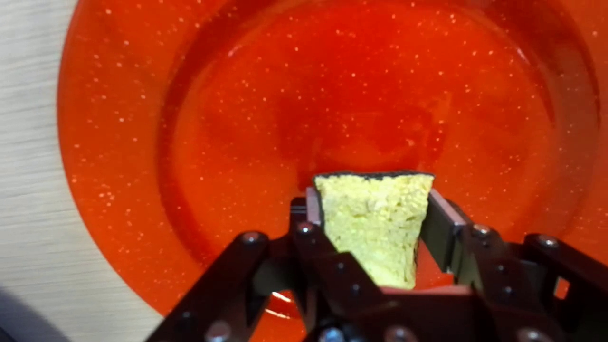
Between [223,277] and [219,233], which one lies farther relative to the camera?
[219,233]

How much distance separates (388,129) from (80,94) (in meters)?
0.127

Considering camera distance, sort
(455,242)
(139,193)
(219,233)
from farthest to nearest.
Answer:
(219,233) → (139,193) → (455,242)

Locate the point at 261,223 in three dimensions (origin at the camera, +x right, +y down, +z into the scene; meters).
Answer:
(-0.022, 0.027, 0.182)

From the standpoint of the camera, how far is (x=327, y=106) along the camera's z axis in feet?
0.490

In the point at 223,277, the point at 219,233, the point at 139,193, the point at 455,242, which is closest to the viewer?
the point at 223,277

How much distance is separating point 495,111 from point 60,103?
0.178 metres

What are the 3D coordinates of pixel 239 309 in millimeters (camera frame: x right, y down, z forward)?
(-18, 38, 97)

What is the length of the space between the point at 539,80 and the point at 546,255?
73 mm

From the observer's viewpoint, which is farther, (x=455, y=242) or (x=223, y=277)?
(x=455, y=242)

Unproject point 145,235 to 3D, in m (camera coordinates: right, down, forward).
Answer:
(-0.079, 0.032, 0.173)

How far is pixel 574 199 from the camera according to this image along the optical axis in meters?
0.164

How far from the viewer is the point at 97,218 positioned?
0.538 feet

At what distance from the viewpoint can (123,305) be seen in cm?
22.8

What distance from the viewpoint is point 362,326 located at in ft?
0.249

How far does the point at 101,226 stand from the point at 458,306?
15.6cm

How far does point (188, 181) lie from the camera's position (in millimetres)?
170

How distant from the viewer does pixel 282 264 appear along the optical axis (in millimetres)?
117

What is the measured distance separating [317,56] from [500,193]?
0.110 meters

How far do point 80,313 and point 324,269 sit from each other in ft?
0.716

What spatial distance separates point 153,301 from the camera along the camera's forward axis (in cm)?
18.9

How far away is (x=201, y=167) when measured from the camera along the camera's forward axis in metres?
0.166
